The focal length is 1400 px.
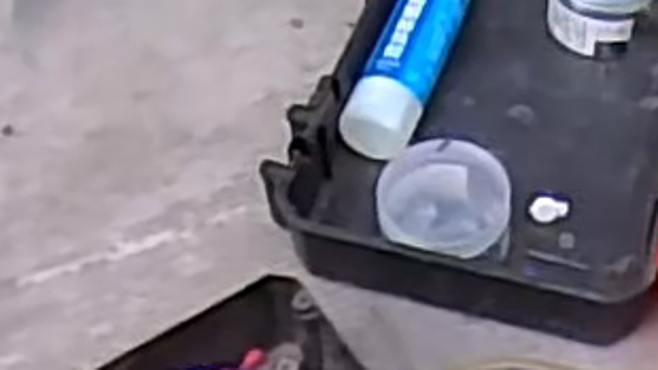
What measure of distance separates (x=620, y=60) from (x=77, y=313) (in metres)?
0.434

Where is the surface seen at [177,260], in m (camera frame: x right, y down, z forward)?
(-0.101, 0.050, 0.939)

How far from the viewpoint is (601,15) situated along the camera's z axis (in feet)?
3.338

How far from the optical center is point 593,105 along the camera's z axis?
101.1 centimetres

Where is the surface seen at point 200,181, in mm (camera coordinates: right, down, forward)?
(-89, -2, 981)

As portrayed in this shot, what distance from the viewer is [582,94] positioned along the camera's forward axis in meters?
1.016

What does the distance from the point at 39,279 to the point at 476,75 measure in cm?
34.7

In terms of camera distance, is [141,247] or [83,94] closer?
[141,247]

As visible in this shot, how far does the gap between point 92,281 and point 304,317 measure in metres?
0.182

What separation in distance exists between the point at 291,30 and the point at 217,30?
0.188ft

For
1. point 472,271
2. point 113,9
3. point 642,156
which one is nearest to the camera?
point 472,271

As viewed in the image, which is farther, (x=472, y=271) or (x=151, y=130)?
(x=151, y=130)

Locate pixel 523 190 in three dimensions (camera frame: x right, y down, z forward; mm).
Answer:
(133, 4, 956)

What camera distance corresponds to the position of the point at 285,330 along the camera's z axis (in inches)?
33.47

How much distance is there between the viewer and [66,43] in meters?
1.088

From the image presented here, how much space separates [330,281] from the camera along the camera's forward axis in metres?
0.918

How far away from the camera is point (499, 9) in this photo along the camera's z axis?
106.4cm

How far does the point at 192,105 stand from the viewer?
1.029 meters

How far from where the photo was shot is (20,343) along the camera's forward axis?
909 millimetres

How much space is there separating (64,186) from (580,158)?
1.189 ft

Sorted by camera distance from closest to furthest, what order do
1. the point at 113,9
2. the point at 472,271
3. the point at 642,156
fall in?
the point at 472,271
the point at 642,156
the point at 113,9

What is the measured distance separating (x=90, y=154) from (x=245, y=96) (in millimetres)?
118
